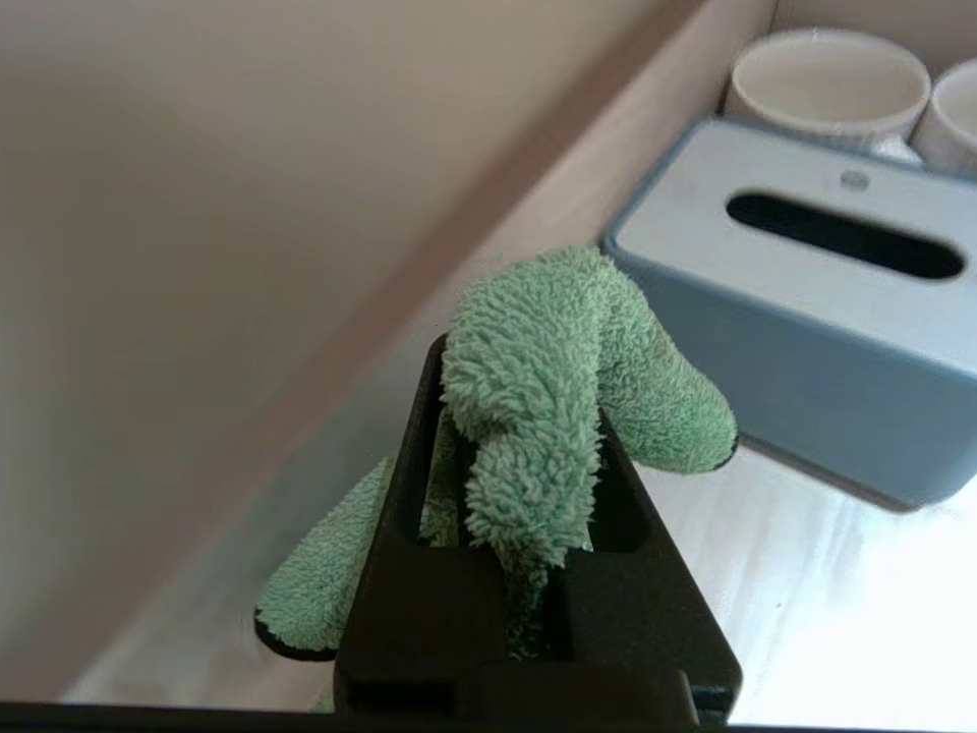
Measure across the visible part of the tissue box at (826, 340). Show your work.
Real size: about 13.7 cm
Endpoints: (797, 460), (872, 159)
Size in the image = sqrt((872 - 797)^2 + (460 - 159)^2) = 310 px
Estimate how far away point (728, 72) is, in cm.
33.7
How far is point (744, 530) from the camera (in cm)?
28.9
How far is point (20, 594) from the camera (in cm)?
12.8
